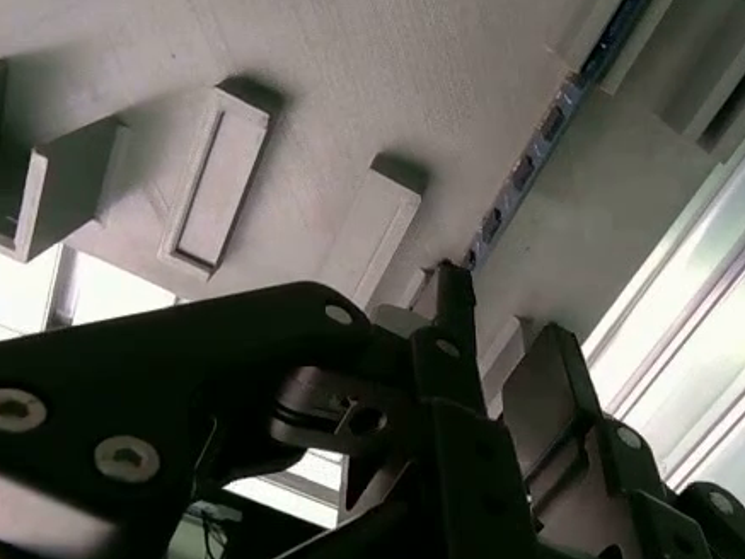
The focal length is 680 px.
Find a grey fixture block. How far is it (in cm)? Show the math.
Position in the image: (231, 142)
Opposite edges: (184, 271), (251, 83)
Size in pixels = √((251 - 184)² + (271 - 83)²) = 200 px
Actual size ≈ 6.0 cm
Distance from the camera = focal length · actual size / size in pixels = 680 · 6.0 / 200 = 20.4 cm
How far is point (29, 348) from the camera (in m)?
0.078
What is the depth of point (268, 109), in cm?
19.1
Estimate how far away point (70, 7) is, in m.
0.182
